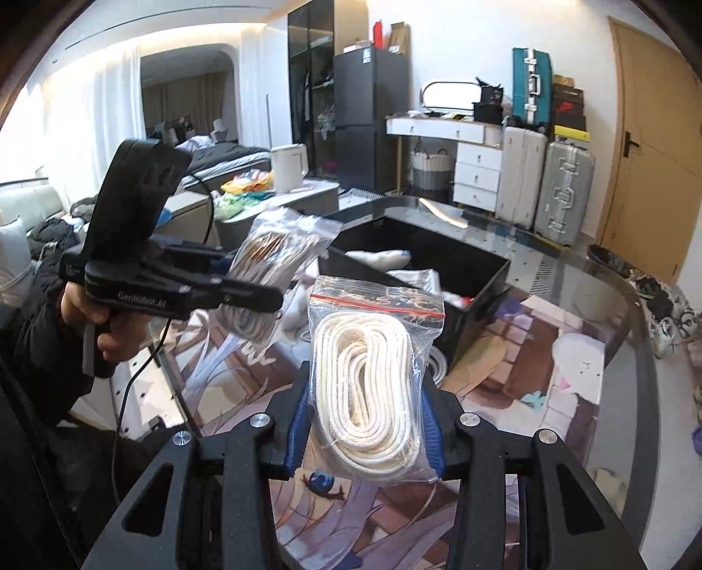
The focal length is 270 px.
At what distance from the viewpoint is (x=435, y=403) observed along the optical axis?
90mm

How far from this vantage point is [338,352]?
4.61 inches

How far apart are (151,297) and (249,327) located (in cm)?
8.3

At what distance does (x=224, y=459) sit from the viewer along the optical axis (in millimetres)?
59

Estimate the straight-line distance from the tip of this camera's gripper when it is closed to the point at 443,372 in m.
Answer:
0.114

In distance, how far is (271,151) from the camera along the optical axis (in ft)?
3.398

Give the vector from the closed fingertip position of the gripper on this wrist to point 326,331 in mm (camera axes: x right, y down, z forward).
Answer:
(-19, -23, -3)

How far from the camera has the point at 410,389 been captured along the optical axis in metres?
0.104

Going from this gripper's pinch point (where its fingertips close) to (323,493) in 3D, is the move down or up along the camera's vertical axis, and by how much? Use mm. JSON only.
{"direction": "down", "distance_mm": 92}

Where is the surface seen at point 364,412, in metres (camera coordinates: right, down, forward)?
(0.000, 0.043, 0.099)

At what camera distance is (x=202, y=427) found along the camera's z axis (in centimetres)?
17.9

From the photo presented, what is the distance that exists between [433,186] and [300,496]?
2.220 meters

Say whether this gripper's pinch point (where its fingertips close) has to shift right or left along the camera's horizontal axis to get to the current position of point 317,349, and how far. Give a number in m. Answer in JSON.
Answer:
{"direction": "left", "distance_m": 0.022}

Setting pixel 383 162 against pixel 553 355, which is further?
pixel 383 162

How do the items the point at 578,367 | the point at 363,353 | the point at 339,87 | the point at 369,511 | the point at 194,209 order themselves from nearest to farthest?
the point at 363,353 < the point at 369,511 < the point at 578,367 < the point at 194,209 < the point at 339,87

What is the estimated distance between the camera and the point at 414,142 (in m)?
2.135

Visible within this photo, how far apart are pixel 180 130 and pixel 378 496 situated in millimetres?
5442

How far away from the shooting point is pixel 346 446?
0.296 ft

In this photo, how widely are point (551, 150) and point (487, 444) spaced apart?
1914mm

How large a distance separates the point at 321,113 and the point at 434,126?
1.375 meters

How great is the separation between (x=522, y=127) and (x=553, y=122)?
237 millimetres

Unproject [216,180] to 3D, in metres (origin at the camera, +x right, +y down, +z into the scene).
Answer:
(-0.985, -0.818, 1.458)

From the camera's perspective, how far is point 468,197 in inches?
71.75

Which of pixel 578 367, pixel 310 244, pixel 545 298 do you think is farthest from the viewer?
pixel 545 298

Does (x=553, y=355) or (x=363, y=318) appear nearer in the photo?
(x=363, y=318)

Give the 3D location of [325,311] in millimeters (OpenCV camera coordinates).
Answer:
(-20, 4, 142)
